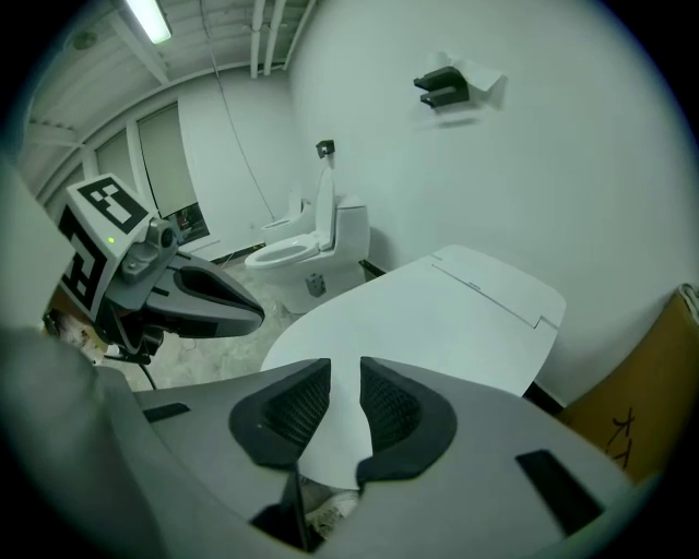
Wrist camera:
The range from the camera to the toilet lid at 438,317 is 30.3 cm.
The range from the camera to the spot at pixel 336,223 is 77.4 cm.
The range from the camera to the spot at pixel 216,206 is 173.2 cm.
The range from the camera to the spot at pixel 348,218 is 77.8 cm.
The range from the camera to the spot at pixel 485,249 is 49.1 cm.
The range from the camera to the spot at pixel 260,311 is 15.5 cm.
